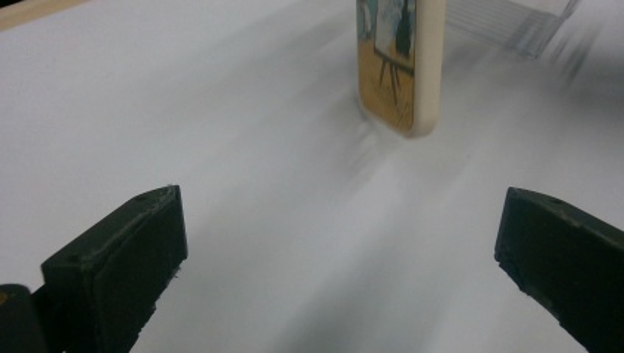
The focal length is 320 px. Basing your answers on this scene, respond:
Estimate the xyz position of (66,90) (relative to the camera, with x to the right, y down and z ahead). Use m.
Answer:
(-0.182, -0.064, 0.235)

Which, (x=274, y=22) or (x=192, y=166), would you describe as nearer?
(x=192, y=166)

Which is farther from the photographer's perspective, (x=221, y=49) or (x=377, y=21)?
(x=221, y=49)

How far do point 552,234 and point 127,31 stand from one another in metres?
0.334

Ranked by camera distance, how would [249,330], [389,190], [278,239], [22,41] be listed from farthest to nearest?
[22,41] > [389,190] > [278,239] > [249,330]

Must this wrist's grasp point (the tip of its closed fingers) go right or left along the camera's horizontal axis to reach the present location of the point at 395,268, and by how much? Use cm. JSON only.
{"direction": "right", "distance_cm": 3.4}

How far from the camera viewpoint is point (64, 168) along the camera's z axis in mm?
195

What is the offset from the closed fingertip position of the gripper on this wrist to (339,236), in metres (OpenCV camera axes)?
(0.005, 0.025, 0.062)

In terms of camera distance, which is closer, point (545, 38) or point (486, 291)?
point (486, 291)

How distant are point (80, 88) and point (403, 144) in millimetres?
240

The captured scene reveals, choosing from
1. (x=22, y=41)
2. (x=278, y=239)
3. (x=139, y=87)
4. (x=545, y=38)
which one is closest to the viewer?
(x=278, y=239)

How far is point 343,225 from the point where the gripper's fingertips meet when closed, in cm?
6.9

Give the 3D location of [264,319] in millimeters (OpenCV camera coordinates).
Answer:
(-23, 67, 150)

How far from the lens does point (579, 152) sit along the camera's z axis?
218mm

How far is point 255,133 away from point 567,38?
1.014ft

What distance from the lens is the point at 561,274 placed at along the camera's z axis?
0.072 metres

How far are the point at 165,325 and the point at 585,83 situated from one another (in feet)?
1.139

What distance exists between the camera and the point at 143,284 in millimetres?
69

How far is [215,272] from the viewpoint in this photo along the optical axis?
0.161 metres

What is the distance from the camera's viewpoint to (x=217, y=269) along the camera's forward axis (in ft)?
0.533

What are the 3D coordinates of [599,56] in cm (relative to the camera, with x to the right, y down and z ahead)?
(25.8, -10.8, 28.5)

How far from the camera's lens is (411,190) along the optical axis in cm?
19.4

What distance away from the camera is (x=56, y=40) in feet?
0.886

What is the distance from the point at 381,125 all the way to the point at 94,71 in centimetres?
22.6

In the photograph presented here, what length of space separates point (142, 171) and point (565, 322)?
0.679 feet

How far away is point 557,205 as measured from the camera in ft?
0.247

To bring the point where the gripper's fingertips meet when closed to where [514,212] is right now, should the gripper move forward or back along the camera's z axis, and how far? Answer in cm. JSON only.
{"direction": "back", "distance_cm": 3.0}
